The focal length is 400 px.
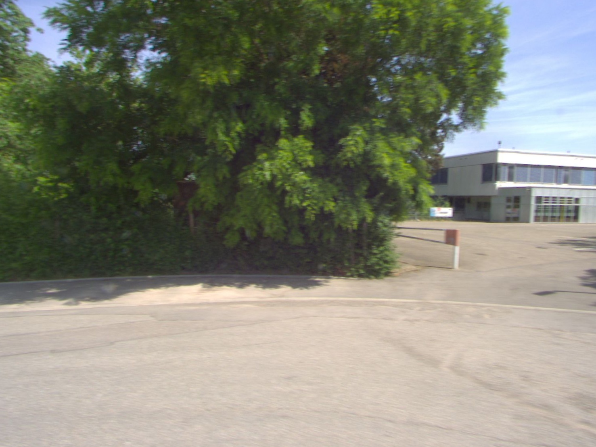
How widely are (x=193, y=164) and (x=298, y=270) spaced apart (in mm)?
3553

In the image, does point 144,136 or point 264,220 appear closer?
point 264,220

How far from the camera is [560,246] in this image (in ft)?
54.9

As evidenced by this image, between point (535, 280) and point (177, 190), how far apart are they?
28.0ft

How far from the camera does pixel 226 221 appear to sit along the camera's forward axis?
32.7ft

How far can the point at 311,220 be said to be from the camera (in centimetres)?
944

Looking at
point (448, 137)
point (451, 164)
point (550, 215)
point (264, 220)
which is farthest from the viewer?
point (451, 164)

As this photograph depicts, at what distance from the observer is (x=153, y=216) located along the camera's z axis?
10.00 metres

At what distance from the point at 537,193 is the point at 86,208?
42.9 metres

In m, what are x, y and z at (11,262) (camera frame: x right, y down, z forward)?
(-6.66, 0.86, 9.39)

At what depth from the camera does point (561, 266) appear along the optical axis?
1106cm

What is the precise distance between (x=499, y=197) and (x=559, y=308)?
140 ft

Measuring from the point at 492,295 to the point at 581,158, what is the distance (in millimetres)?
51717

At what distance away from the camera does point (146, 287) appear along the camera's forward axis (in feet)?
28.5

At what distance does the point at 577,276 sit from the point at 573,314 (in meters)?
3.55

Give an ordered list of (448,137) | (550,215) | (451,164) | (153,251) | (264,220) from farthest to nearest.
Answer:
(451,164) → (550,215) → (448,137) → (153,251) → (264,220)

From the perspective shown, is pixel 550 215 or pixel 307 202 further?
pixel 550 215

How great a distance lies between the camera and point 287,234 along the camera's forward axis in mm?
9958

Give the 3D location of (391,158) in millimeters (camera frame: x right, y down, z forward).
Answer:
(1953, -1299, 8234)

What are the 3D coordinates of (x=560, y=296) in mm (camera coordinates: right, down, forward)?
(5050, 1356, 7475)

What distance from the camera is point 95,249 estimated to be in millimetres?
9700

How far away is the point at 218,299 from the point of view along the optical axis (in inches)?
300

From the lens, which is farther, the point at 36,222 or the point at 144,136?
the point at 144,136
